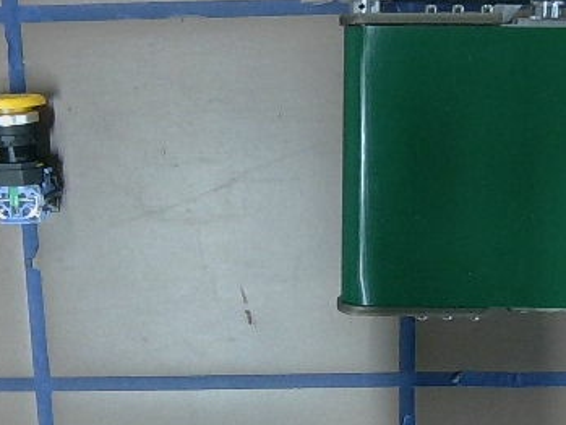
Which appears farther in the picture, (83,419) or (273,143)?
(83,419)

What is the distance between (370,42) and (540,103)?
0.093 metres

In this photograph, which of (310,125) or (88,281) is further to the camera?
(88,281)

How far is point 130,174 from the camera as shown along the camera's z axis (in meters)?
0.480

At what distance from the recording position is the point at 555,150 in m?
0.385

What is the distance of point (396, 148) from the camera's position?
390 millimetres

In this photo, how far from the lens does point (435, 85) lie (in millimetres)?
382

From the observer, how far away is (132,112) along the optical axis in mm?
472

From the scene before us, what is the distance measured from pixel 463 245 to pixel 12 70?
29.4 cm

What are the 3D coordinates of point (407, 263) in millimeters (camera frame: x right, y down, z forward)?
(67, 27, 397)

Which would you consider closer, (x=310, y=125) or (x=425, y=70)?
(x=425, y=70)

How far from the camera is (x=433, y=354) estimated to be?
1.581 feet

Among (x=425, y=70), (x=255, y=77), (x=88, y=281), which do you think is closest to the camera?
(x=425, y=70)

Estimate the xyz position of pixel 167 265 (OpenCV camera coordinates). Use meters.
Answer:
(-0.073, 0.034, 0.488)

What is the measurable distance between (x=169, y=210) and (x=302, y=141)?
9.5 centimetres

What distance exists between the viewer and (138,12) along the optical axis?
1.511ft

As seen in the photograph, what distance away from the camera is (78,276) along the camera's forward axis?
0.495 metres

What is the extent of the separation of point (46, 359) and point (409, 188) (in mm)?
272

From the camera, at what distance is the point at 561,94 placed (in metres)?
0.380

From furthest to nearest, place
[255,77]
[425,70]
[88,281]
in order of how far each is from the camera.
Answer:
[88,281] > [255,77] > [425,70]

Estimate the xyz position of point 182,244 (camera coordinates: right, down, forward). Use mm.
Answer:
(-64, 20, 484)

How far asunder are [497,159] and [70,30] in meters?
0.267

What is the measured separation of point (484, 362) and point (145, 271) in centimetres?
22.6
